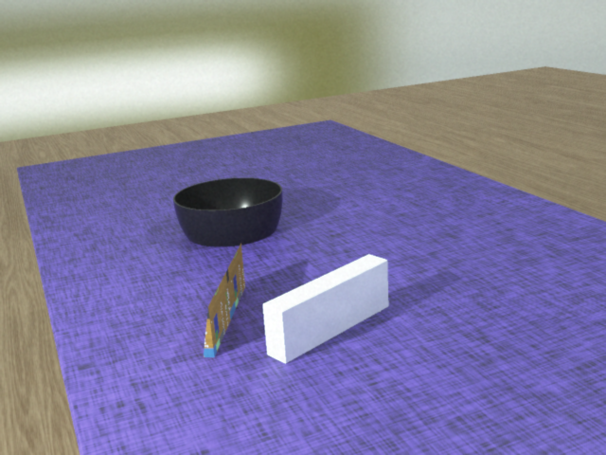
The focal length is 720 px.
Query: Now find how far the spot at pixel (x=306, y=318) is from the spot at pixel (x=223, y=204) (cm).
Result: 42.2 cm
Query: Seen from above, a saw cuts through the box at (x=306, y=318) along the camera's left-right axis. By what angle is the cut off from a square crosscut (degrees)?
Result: 47°
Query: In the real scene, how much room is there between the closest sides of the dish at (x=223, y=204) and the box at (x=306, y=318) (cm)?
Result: 22.1 cm
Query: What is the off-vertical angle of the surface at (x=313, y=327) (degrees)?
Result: 0°
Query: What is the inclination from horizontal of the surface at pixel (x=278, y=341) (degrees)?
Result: 90°
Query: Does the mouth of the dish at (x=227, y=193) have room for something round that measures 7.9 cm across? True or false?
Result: True
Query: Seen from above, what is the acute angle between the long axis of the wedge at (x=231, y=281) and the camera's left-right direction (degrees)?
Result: 84°
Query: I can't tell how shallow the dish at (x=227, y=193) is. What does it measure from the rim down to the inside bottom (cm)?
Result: 5.0 cm
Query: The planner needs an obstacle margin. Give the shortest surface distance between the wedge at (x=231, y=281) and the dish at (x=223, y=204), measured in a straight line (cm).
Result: 11.7 cm
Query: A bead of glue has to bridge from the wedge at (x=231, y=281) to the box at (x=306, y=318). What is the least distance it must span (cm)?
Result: 4.9 cm
